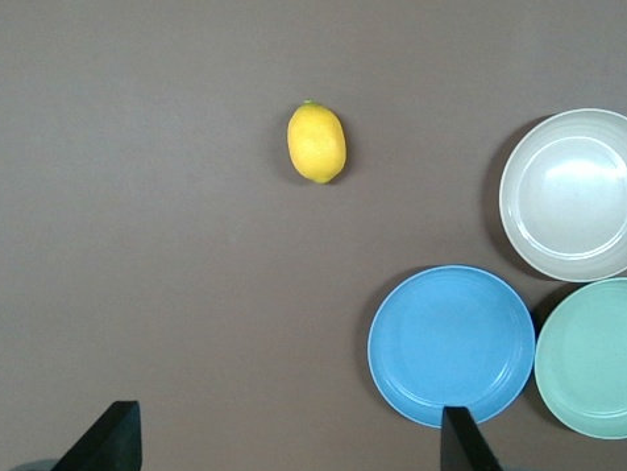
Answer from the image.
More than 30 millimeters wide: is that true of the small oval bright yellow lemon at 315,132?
Yep.
